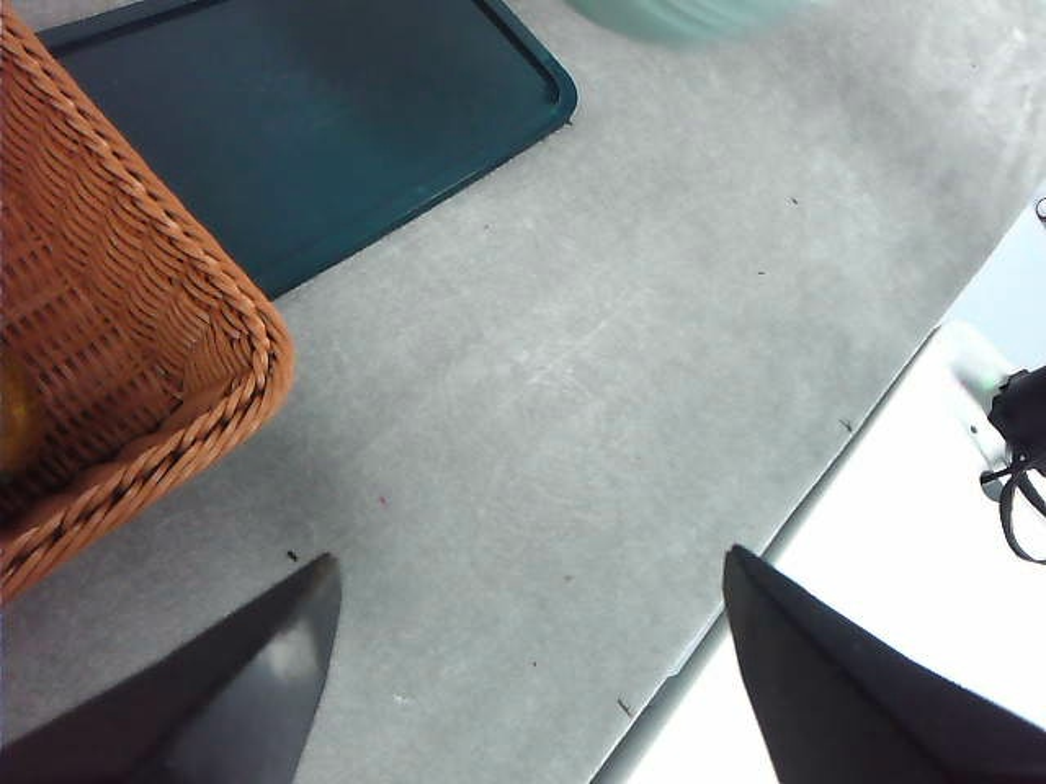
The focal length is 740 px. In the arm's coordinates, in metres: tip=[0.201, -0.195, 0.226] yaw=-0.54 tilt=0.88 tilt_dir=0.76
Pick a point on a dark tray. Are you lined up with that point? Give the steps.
Dark tray: pixel (306, 123)
Where the gripper would land if lowered straight down: (380, 695)
Offset right in the image ≈ -0.066 m
Offset up in the image ≈ 0.267 m
Image right, in the arm's axes = (cos(yaw), sin(yaw)) = (cos(-0.54), sin(-0.54)) = (0.858, -0.514)
Image up, in the arm's axes = (-sin(yaw), cos(yaw)) = (0.514, 0.858)
Move = offset right × image right + offset up × image up = -0.066 × (0.858, -0.514) + 0.267 × (0.514, 0.858) = (0.081, 0.263) m
Goal = tip + move = (0.201, -0.195) + (0.081, 0.263) = (0.282, 0.068) m
Distance to move = √(0.081² + 0.263²) = 0.275 m
Lined up (within 0.02 m)? 0.275 ≥ 0.02, so no
